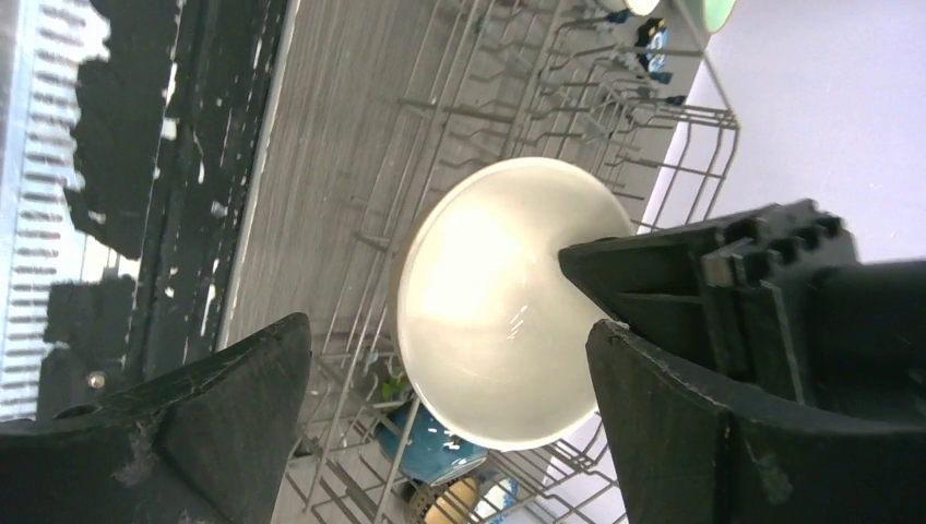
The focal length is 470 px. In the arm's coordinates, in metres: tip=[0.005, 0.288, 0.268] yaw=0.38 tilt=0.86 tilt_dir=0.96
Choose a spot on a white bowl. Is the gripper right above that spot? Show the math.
White bowl: pixel (493, 317)
Going straight down, the gripper lands at: (186, 176)
Gap right in the picture ≈ 0.063 m
Gap up in the picture ≈ -0.040 m
Picture right, in the arm's axes = (cos(yaw), sin(yaw)) = (cos(0.38), sin(0.38)) = (0.929, 0.371)
Picture up, in the arm's axes = (-sin(yaw), cos(yaw)) = (-0.371, 0.929)
Move = gap right × picture right + gap up × picture up = 0.063 × (0.929, 0.371) + (-0.040) × (-0.371, 0.929) = (0.073, -0.014) m
Target = tip + move = (0.005, 0.288) + (0.073, -0.014) = (0.078, 0.274) m
Distance to move = √(0.073² + (-0.014)²) = 0.074 m
Lined up (within 0.02 m)? 0.074 ≥ 0.02, so no
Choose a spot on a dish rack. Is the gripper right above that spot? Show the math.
Dish rack: pixel (538, 87)
Going straight down, the gripper lands at: (186, 176)
Gap right in the picture ≈ 0.373 m
Gap up in the picture ≈ 0.034 m
Picture right, in the arm's axes = (cos(yaw), sin(yaw)) = (cos(0.38), sin(0.38)) = (0.929, 0.371)
Picture up, in the arm's axes = (-sin(yaw), cos(yaw)) = (-0.371, 0.929)
Move = gap right × picture right + gap up × picture up = 0.373 × (0.929, 0.371) + 0.034 × (-0.371, 0.929) = (0.334, 0.170) m
Target = tip + move = (0.005, 0.288) + (0.334, 0.170) = (0.339, 0.458) m
Distance to move = √(0.334² + 0.170²) = 0.375 m
Lined up (within 0.02 m)? 0.375 ≥ 0.02, so no
